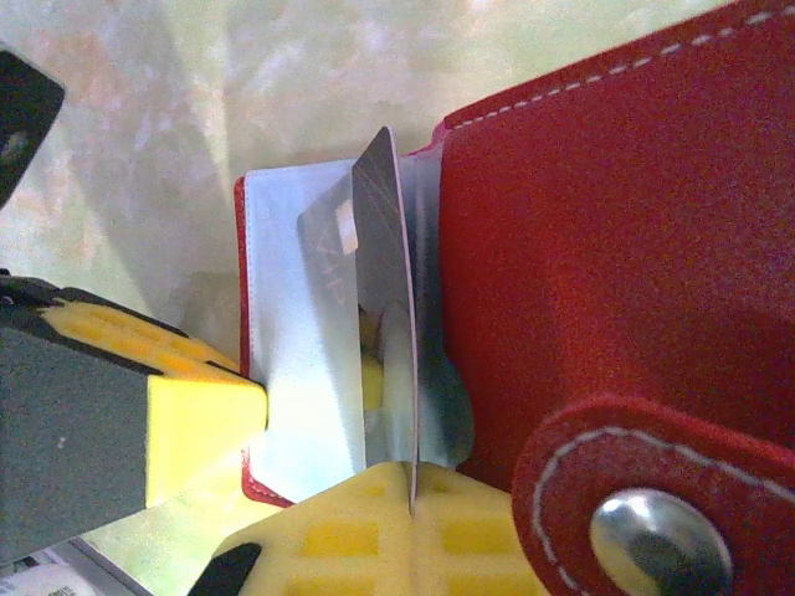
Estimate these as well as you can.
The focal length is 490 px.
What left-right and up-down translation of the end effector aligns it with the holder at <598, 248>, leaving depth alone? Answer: The lateral and vertical move bringing the gripper in line with the holder at <598, 248> is 2.9 cm to the right and 4.8 cm up.
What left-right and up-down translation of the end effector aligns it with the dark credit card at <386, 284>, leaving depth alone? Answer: The lateral and vertical move bringing the gripper in line with the dark credit card at <386, 284> is 0.5 cm to the left and 3.4 cm up.
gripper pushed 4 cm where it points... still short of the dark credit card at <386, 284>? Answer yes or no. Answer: No
